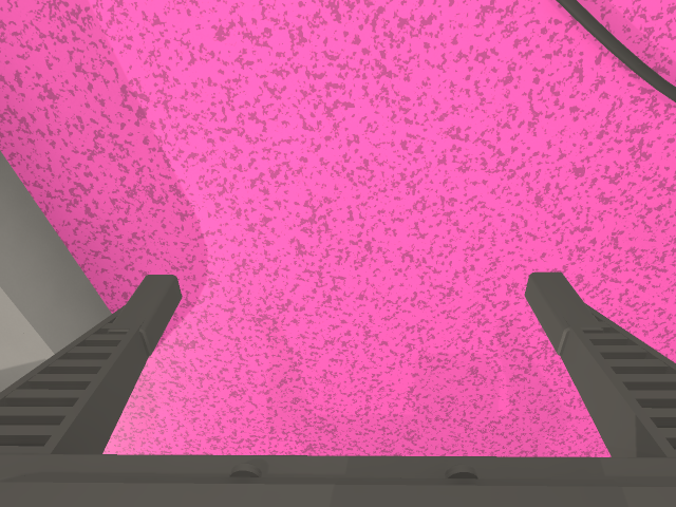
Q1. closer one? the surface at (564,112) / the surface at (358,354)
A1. The surface at (564,112) is closest.

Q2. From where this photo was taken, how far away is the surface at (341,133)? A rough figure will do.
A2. About 18 centimeters from the camera.

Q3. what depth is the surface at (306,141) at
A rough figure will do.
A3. Somewhere near 18 centimeters.

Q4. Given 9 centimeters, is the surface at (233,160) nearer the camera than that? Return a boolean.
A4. false

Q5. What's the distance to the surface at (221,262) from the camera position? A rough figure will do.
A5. It's about 21 centimeters away.

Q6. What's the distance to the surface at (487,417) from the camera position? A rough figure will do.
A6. Roughly 26 centimeters.

